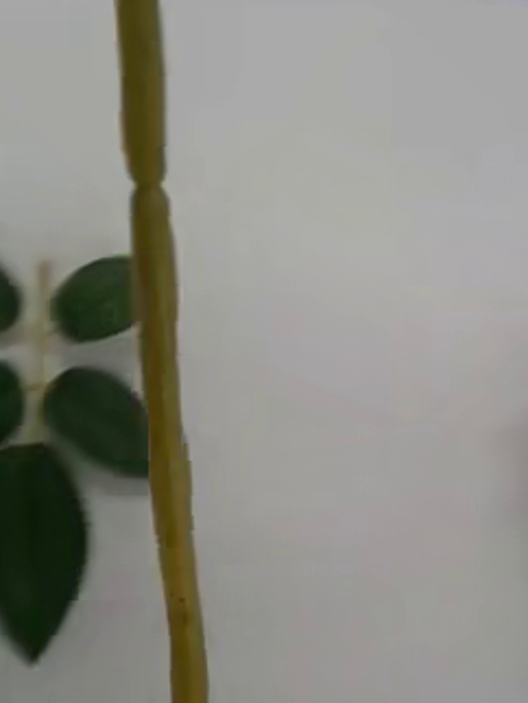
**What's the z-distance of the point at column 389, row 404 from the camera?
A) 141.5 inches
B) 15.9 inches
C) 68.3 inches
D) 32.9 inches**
B

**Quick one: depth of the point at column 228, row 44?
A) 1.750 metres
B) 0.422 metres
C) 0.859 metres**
B

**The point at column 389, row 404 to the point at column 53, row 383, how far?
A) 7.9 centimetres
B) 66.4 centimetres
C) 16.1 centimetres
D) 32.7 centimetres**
C

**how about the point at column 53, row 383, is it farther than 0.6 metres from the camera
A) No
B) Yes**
A

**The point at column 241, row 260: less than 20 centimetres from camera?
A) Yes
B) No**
B

